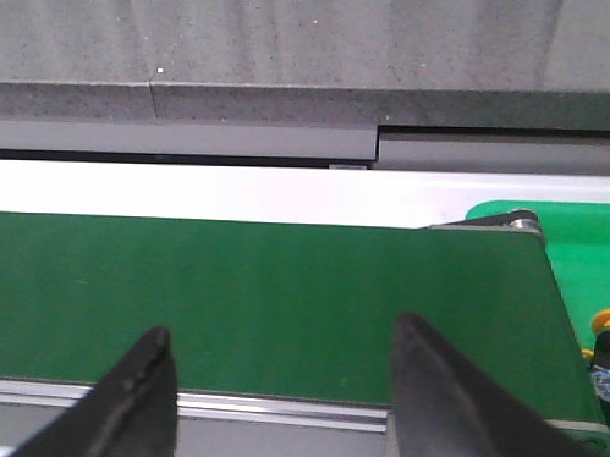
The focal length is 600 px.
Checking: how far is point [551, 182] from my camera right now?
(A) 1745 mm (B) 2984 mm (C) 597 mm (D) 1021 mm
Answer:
(C) 597 mm
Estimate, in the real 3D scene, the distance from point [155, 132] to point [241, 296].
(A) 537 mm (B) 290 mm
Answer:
(B) 290 mm
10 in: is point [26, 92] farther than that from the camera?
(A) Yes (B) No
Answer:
(A) Yes
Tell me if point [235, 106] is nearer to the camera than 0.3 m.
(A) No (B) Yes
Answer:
(A) No
